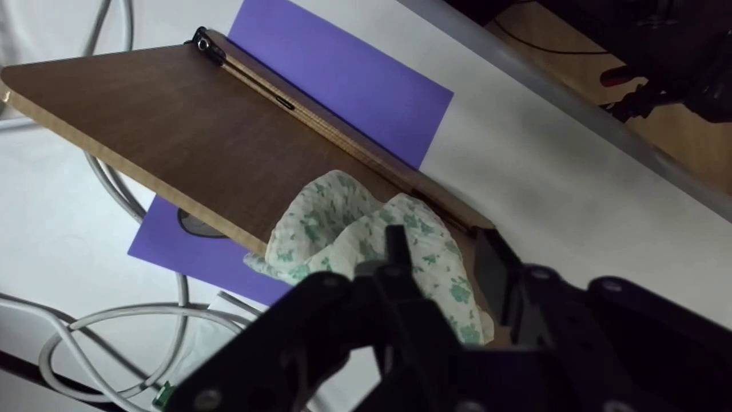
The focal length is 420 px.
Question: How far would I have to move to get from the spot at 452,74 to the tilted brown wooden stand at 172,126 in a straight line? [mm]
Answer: 340 millimeters

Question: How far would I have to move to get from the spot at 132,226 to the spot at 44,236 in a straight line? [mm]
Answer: 92 millimeters

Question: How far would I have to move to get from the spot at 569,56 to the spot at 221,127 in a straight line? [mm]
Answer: 1494 millimeters

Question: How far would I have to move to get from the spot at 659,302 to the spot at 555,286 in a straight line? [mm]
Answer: 26 millimeters

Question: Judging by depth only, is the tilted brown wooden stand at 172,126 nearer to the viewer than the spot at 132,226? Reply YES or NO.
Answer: YES.

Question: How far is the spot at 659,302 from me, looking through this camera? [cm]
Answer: Maybe 11.3 centimeters.

